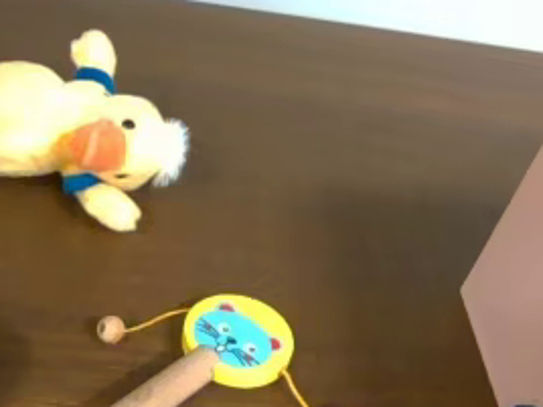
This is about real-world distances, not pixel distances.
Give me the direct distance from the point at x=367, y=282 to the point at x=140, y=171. approx. 13.1 centimeters
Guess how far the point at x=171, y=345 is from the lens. approx. 29.0 centimeters
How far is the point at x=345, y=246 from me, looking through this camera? approx. 36.9 centimeters
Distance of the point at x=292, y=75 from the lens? approx. 51.4 centimeters
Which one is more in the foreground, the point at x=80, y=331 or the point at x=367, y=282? the point at x=80, y=331
